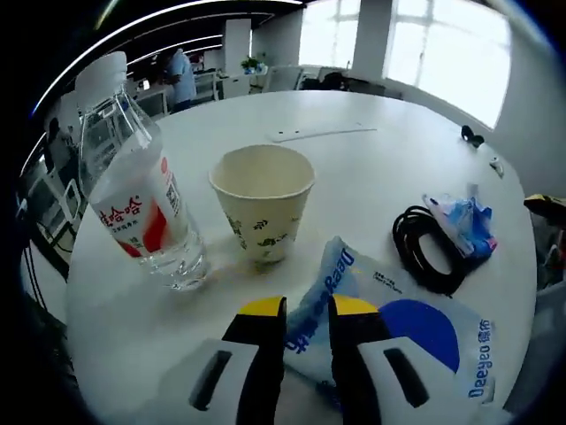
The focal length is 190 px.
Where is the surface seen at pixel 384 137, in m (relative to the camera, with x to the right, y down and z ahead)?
(0.205, -0.199, 0.400)

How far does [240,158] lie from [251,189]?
2.7cm

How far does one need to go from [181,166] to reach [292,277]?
0.273 metres

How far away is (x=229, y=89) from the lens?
7.019ft

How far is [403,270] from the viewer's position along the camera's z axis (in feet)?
0.509

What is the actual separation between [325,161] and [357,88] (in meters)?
2.603

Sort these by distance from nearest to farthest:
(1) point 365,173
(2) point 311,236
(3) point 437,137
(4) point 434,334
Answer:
(4) point 434,334, (2) point 311,236, (1) point 365,173, (3) point 437,137

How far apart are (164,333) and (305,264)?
0.146 metres

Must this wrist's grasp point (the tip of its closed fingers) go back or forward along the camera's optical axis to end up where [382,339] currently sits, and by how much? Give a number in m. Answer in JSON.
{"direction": "back", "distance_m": 0.061}

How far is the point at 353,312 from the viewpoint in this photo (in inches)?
3.41

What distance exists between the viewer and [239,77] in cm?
208.8

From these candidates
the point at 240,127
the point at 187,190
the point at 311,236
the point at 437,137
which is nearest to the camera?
the point at 311,236

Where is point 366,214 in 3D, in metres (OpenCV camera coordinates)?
(0.077, -0.004, 0.211)

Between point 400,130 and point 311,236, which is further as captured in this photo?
point 400,130

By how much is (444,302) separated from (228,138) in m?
0.435

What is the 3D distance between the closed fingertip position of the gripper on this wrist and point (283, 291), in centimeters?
2.6

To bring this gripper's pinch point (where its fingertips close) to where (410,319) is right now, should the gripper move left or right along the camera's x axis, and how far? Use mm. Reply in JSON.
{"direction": "right", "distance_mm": 91}

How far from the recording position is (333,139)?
356 mm

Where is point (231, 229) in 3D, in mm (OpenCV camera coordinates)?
(-73, 12, 185)

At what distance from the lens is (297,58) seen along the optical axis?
10.322 ft

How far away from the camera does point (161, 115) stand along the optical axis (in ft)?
4.706

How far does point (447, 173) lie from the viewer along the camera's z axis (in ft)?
1.043

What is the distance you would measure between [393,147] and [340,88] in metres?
2.333

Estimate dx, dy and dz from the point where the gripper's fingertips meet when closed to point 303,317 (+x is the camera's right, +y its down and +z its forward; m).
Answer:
(0.004, 0.023, 0.002)

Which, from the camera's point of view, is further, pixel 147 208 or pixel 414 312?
pixel 414 312

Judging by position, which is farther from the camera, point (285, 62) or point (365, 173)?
point (285, 62)

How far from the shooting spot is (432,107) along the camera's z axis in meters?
1.597
